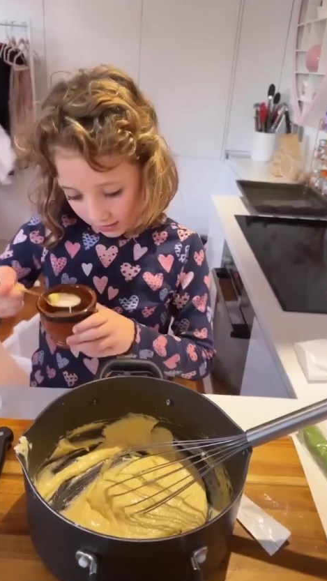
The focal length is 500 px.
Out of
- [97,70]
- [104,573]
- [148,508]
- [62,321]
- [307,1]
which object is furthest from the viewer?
[307,1]

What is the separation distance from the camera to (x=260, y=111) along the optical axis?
98.7 inches

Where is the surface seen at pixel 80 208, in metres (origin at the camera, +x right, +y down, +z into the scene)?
(-0.12, -0.12, 0.75)

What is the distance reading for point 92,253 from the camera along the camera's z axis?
861mm

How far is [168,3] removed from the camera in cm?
247

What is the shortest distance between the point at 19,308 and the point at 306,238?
2.87 feet

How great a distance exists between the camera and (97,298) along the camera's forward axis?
0.87 m

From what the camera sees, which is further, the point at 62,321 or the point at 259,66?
the point at 259,66

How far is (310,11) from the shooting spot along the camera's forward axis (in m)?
2.21

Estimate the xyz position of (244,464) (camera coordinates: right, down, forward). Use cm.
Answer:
(7, 16, 46)

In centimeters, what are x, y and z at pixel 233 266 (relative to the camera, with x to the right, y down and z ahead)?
(20, -7, 144)

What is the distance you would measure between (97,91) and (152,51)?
2078 mm

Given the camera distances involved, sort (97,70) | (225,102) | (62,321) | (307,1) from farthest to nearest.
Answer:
1. (225,102)
2. (307,1)
3. (97,70)
4. (62,321)

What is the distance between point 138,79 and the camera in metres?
2.64

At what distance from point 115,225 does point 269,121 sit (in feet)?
6.45

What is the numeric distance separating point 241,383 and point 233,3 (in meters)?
2.02

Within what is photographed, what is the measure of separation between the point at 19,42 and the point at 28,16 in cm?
15

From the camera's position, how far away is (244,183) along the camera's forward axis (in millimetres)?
1867

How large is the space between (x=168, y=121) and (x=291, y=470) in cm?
242

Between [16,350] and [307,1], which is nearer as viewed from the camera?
[16,350]

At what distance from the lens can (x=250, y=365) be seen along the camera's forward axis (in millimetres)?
1193

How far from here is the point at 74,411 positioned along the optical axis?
0.57 meters

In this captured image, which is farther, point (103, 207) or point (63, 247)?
point (63, 247)
